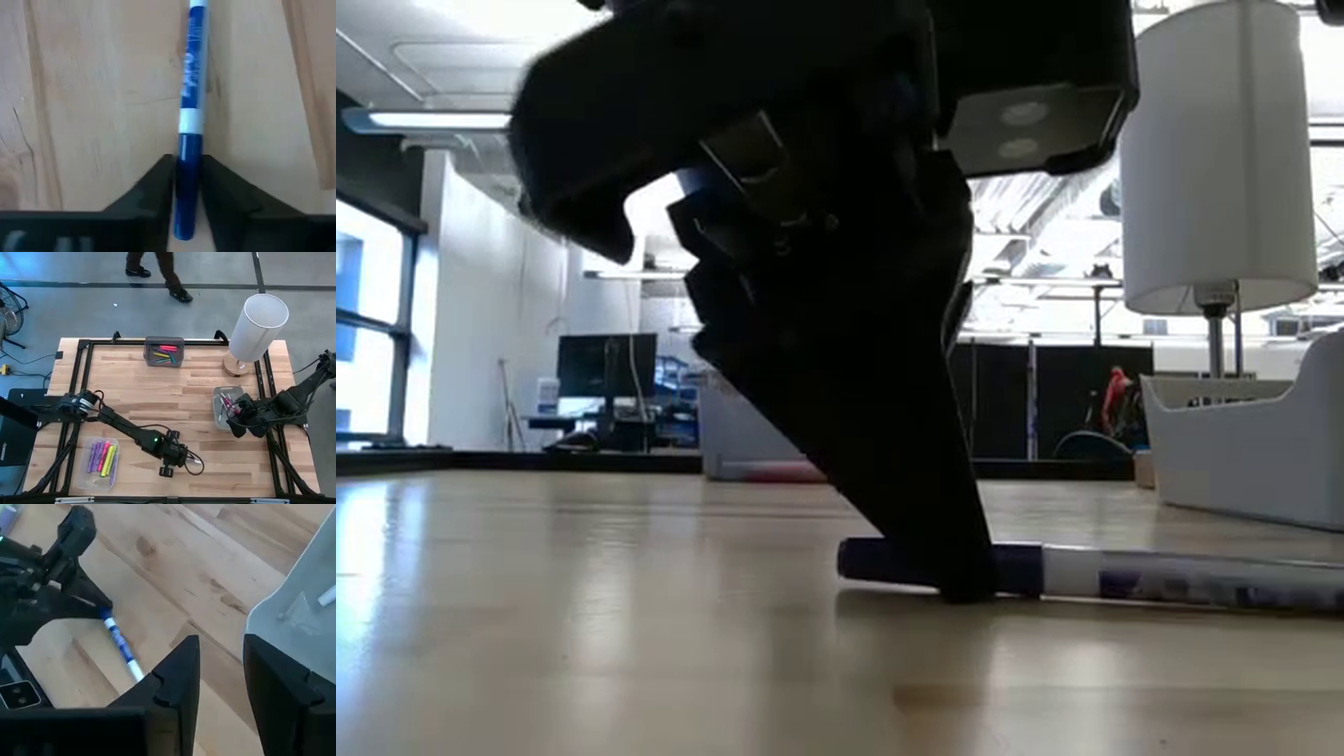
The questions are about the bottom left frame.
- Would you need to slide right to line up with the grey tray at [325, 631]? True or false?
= True.
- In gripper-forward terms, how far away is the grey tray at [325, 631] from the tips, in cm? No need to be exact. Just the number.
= 12
